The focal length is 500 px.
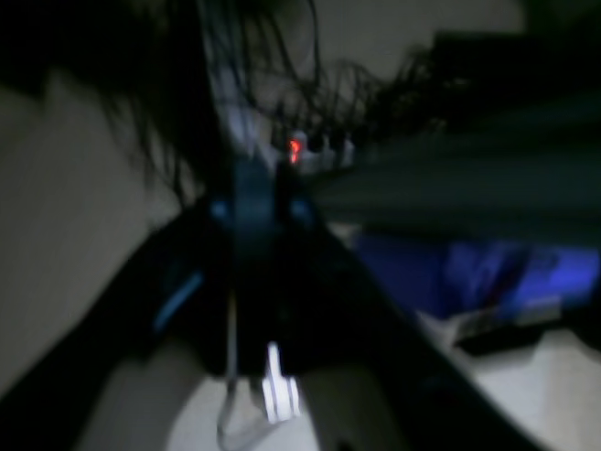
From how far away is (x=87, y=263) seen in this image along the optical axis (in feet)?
2.71

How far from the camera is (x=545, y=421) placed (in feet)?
3.67

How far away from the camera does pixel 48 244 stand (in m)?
0.81

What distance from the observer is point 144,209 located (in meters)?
0.85

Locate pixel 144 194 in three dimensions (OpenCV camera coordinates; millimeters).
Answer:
(-275, -54, 852)

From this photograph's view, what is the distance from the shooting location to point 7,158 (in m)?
0.78

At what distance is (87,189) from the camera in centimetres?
82.2

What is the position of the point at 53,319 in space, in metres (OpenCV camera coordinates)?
(-0.425, 0.162, 0.814)

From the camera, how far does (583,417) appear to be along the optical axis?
1145 mm

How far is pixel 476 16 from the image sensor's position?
1027mm

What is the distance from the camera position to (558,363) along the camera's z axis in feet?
3.70
